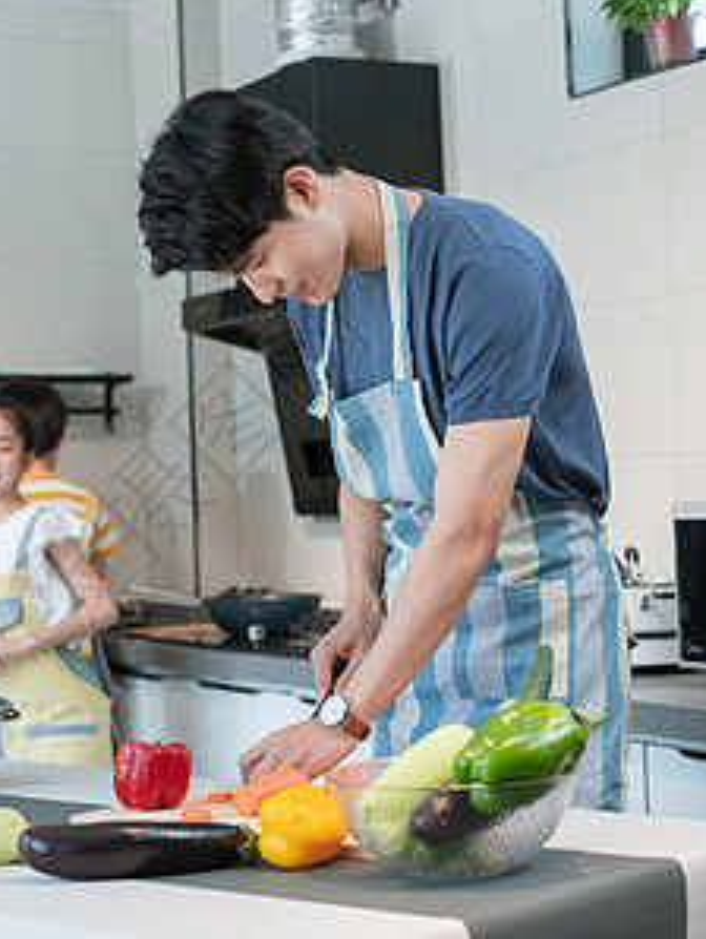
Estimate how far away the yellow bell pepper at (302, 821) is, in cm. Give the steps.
Endpoints: (257, 833), (348, 833)
Physical span ~ 7.5 cm
Apparent span = 348 - 257 = 91 px
Focal length ~ 1770 px
Depth = focal length * physical span / apparent span = 1770 * 7.5 / 91 = 145.9 cm
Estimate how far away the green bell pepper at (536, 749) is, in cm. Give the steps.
Endpoints: (471, 796), (601, 715)
Physical span ~ 11.6 cm
Apparent span = sqrt((601 - 471)**2 + (796 - 715)**2) = 153 px
Depth = focal length * physical span / apparent span = 1770 * 11.6 / 153 = 134.2 cm
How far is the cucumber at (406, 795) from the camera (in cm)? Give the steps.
Endpoints: (468, 727), (377, 848)
Physical span ~ 11.7 cm
Apparent span = sqrt((468 - 377)**2 + (848 - 727)**2) = 151 px
Depth = focal length * physical span / apparent span = 1770 * 11.7 / 151 = 137.1 cm
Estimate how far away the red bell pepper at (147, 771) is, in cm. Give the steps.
Endpoints: (112, 775), (191, 775)
Physical span ~ 7.9 cm
Apparent span = 191 - 112 = 79 px
Depth = focal length * physical span / apparent span = 1770 * 7.9 / 79 = 177.0 cm
